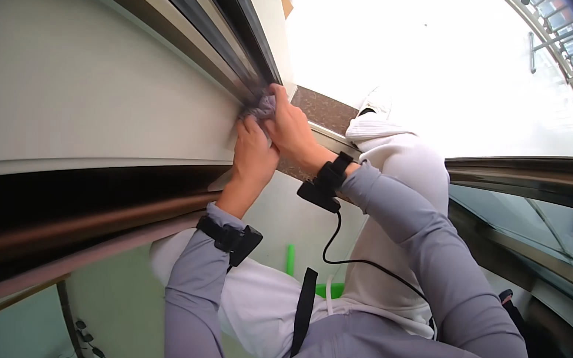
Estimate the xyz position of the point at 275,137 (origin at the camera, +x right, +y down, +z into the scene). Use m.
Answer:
(-0.016, -0.063, 0.340)

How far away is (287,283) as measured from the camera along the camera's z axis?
1.408ft

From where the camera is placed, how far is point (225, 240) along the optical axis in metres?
0.304

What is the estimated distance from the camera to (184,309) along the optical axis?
0.799 ft

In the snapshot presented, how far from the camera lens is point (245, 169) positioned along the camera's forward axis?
1.080 ft

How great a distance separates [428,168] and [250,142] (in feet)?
0.894

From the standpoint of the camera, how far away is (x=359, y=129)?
0.557 meters

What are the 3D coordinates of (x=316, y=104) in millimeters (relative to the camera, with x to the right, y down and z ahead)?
(100, -248, 727)

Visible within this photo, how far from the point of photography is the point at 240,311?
1.086 feet

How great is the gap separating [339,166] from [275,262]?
1.837 feet

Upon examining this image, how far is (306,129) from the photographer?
33.2 centimetres

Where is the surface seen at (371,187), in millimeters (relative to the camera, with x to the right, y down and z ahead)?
(111, 10, 282)

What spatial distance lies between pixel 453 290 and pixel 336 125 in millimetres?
628

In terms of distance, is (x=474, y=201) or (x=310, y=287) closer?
(x=310, y=287)

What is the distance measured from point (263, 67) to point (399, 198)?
251mm

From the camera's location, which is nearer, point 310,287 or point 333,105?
point 310,287

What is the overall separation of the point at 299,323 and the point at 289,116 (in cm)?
36.1

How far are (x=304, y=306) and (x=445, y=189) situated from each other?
1.084ft

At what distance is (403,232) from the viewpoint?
263mm

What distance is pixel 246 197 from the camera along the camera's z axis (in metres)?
0.321
